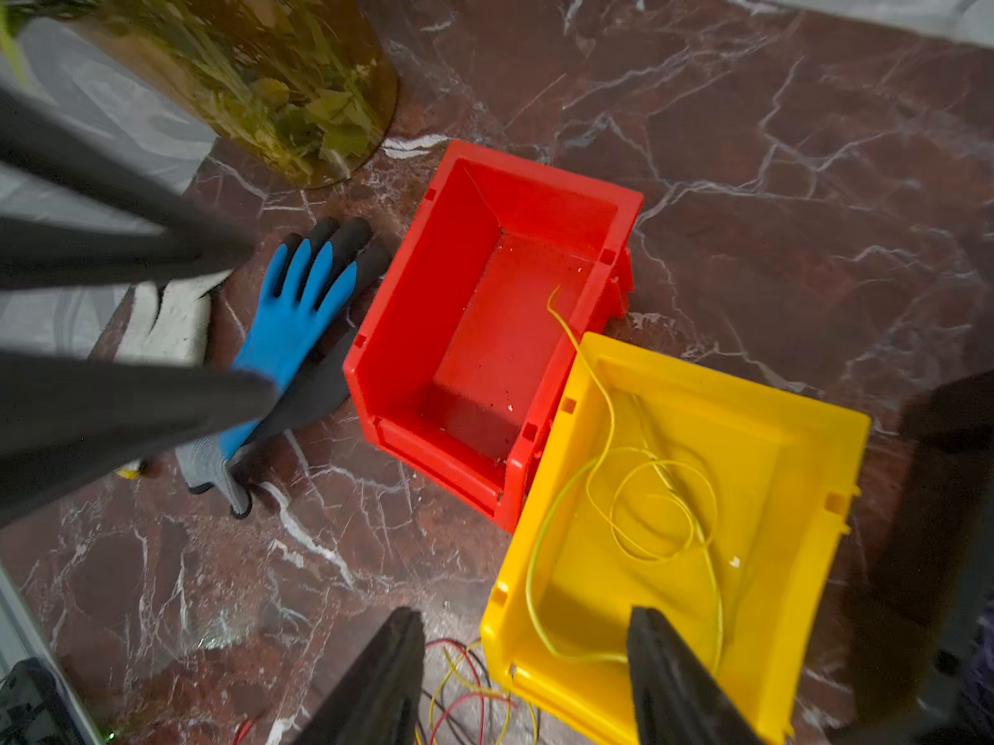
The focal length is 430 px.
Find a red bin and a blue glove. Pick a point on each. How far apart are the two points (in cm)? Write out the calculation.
Red bin: at (459, 358), depth: about 30.8 cm
Blue glove: at (295, 314), depth: about 33.0 cm
Offset across the image: about 13.5 cm
Depth offset = 33.0 - 30.8 = 2.2 cm
Distance = sqrt(offset across the image^2 + depth offset^2) = sqrt(13.5^2 + 2.2^2) = 13.7 cm
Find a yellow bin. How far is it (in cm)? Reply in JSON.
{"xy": [775, 446], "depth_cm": 24.1}
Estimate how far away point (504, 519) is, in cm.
24.0
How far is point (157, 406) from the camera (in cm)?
8.9
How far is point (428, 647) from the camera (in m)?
0.279
